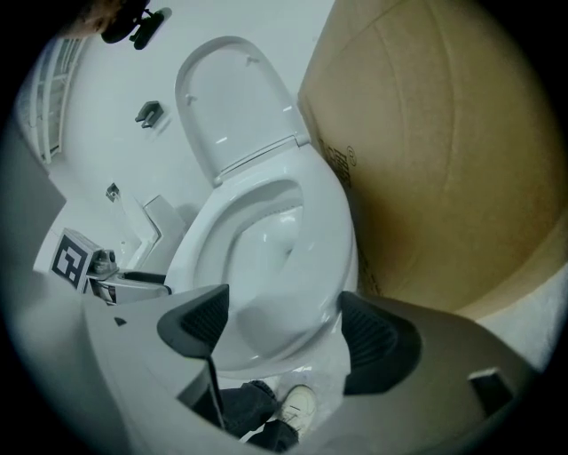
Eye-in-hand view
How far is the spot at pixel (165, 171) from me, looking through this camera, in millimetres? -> roughly 744mm
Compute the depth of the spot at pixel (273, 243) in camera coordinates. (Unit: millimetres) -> roughly 451mm
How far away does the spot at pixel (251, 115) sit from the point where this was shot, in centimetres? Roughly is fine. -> roughly 37cm
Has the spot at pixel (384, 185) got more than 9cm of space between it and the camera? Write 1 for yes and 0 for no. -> 1
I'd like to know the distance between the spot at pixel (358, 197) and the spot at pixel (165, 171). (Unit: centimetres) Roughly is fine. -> roughly 118cm
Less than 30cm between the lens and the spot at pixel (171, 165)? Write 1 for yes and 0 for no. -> 0
